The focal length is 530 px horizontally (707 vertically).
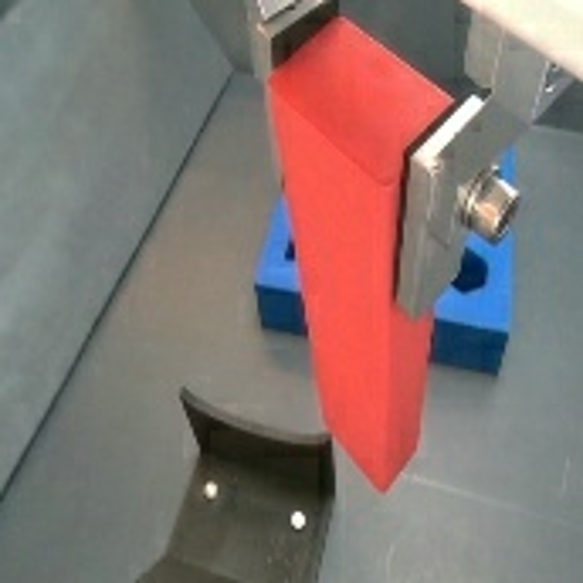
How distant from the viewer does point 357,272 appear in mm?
139

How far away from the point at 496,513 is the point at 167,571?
0.850 ft

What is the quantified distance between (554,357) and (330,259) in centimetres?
40.4

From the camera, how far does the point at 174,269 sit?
0.577 meters

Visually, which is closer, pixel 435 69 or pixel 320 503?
pixel 320 503

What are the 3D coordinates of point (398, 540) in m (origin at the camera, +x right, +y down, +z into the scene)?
(0.085, 0.148, 0.407)

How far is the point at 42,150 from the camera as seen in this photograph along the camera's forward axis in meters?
0.558

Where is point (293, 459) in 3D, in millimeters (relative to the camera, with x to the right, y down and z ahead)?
(2, 98, 409)

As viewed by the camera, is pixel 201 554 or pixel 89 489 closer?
pixel 201 554

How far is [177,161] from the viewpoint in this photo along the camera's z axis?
0.654 meters

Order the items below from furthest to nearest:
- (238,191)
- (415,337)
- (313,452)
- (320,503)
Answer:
(238,191)
(320,503)
(313,452)
(415,337)

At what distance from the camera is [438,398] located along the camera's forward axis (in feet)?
1.529

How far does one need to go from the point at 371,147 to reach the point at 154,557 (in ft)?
1.252

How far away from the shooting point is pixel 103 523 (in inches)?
17.48

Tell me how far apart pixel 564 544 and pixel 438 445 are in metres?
0.112

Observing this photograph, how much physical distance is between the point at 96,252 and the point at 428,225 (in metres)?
0.509

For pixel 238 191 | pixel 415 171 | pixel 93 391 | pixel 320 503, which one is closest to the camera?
pixel 415 171

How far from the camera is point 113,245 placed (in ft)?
1.897

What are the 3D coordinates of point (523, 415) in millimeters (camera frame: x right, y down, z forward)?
(205, 82, 447)

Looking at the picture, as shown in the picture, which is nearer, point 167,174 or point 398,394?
point 398,394

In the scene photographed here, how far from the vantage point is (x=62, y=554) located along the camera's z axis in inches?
17.12

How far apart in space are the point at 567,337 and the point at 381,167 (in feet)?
1.464

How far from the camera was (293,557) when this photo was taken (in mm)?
404
